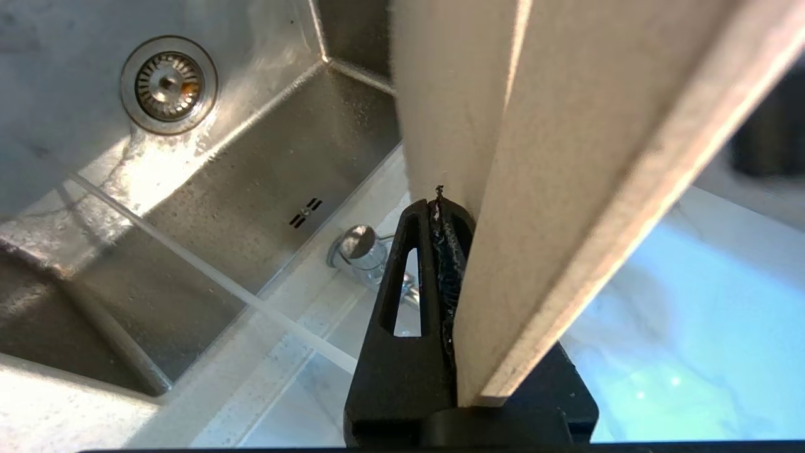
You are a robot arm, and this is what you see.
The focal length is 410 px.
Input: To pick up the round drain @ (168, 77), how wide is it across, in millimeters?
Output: 109 millimeters
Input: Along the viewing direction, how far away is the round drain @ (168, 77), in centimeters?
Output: 47.0 centimeters
